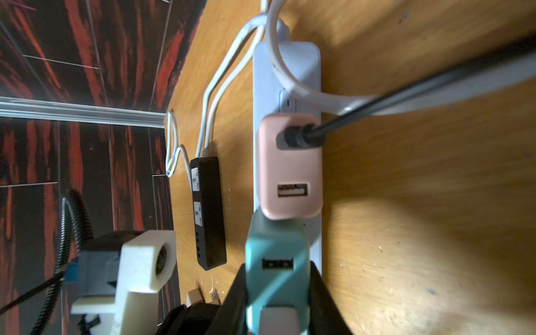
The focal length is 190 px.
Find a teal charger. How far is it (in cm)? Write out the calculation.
Location: (281, 257)
Opposite edges: (246, 271), (310, 270)
Size in pixels = sqrt((310 - 246)^2 + (271 - 270)^2) = 64 px
Real size ≈ 2.5 cm
Distance from the camera = focal length * real size / size in pixels = 190 * 2.5 / 64 = 7.4 cm
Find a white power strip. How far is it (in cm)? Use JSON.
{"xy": [280, 102], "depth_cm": 11.6}
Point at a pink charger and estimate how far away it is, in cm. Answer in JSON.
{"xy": [289, 170], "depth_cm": 7.6}
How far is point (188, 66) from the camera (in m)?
0.398
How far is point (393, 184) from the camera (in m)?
0.104
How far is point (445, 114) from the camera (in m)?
0.085
